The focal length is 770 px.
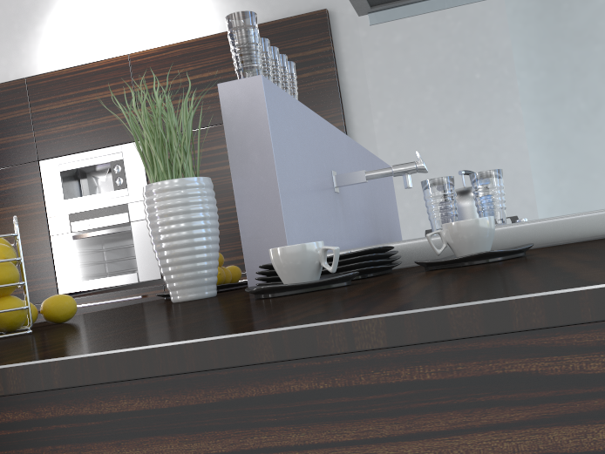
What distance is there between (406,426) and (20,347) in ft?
1.44

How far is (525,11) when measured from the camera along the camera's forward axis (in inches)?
222

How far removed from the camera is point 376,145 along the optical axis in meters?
5.00

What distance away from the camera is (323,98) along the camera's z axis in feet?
16.5

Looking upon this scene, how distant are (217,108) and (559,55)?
2476 mm

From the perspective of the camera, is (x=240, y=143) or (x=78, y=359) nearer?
(x=78, y=359)

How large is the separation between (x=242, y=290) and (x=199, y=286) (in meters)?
0.21

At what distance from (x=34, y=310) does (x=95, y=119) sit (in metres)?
4.28

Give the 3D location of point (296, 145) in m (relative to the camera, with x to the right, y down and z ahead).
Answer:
(-0.01, -0.19, 1.85)

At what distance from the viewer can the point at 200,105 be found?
5221 mm

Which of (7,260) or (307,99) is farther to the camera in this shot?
(307,99)

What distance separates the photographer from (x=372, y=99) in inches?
197

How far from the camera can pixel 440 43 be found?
492 centimetres

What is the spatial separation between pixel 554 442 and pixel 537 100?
547 cm

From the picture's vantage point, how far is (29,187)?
552cm

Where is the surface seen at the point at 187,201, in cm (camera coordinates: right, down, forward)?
(-23, -5, 155)

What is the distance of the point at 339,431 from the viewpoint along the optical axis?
19.2 inches

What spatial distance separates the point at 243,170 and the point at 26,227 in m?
4.29

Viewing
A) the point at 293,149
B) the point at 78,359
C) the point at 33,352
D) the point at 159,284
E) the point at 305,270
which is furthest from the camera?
the point at 159,284

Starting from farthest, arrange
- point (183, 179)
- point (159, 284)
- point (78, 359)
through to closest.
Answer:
point (159, 284) > point (183, 179) > point (78, 359)

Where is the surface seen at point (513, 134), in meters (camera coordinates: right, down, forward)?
(1.31, -0.57, 4.80)

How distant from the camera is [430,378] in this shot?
1.56ft
